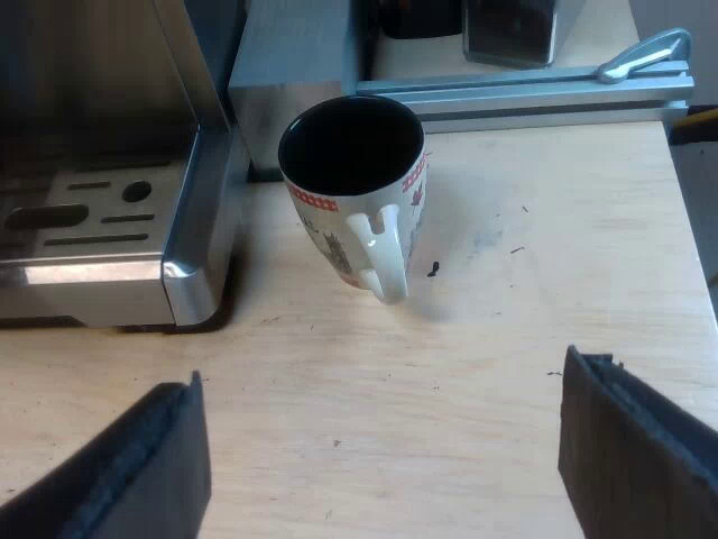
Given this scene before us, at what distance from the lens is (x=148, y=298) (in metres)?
0.405

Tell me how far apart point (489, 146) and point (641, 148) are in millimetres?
107

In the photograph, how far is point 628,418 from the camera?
9.0 cm

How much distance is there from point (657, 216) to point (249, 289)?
27.5 cm

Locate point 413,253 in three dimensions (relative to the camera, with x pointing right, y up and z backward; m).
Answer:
(0.030, 0.019, -0.461)

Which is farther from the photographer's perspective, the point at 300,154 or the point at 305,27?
the point at 305,27

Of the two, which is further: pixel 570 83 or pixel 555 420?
pixel 570 83

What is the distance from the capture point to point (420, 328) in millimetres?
422

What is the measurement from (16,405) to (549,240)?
1.153 feet

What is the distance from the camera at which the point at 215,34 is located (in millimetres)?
462

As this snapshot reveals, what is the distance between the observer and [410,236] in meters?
0.402

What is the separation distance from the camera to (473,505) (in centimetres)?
35.0

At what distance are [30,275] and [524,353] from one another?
29.6 cm

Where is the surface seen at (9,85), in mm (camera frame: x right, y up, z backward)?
(-241, 131, -464)

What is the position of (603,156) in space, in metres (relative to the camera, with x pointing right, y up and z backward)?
(0.168, 0.090, -0.496)

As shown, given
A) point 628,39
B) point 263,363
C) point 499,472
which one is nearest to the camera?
point 499,472

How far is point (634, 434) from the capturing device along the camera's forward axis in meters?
0.089

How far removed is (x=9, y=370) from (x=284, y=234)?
19.7 cm

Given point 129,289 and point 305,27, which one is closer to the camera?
point 129,289

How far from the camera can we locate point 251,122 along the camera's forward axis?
0.481 metres

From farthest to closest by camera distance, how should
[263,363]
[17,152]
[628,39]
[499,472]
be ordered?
[628,39] → [17,152] → [263,363] → [499,472]

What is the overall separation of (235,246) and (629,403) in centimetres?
41.5

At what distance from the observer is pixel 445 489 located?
0.358 m
